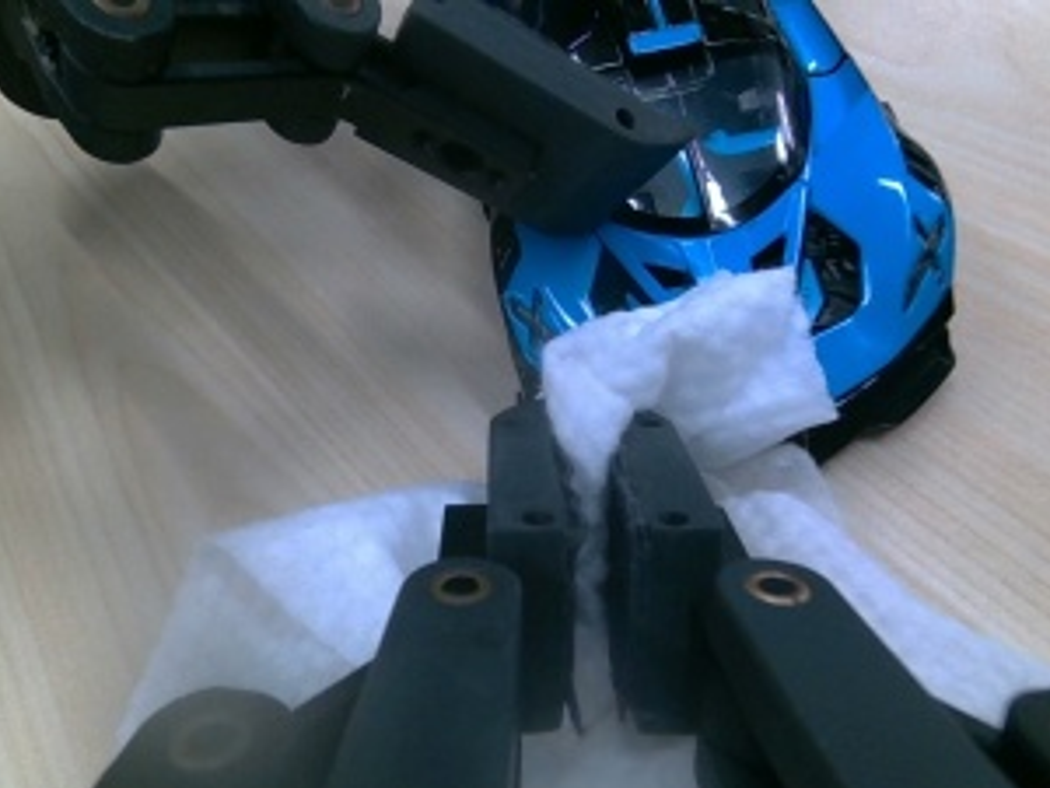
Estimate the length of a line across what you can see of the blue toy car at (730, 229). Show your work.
Actual size ≈ 6.7 cm
Edge pixels: (491, 229), (953, 229)
Size in the image = 953 - 491 = 462 px
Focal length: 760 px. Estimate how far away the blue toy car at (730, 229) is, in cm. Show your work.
Distance = focal length × actual size / size in the image = 760 × 6.7 / 462 = 11.0 cm
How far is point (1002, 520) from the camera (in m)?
0.106
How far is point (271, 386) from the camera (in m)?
0.144
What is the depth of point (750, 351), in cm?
9.2
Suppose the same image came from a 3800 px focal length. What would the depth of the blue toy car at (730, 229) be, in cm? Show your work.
Distance = focal length × actual size / size in the image = 3800 × 6.7 / 462 = 55.1 cm
